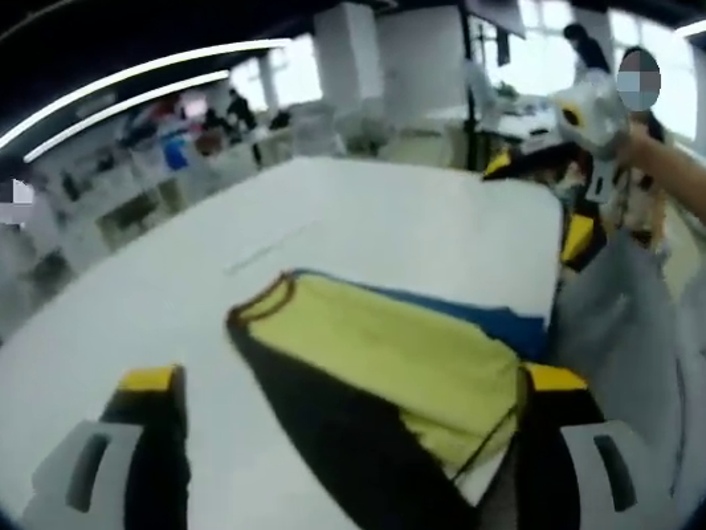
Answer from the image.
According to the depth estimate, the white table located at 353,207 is 73.2 cm from the camera.
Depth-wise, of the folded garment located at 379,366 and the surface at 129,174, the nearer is the folded garment located at 379,366.
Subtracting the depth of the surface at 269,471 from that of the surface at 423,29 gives 307.3 cm.
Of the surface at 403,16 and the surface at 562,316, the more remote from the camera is the surface at 403,16.
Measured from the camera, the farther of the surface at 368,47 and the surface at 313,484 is the surface at 368,47.
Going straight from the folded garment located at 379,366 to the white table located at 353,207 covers 49.1 cm.
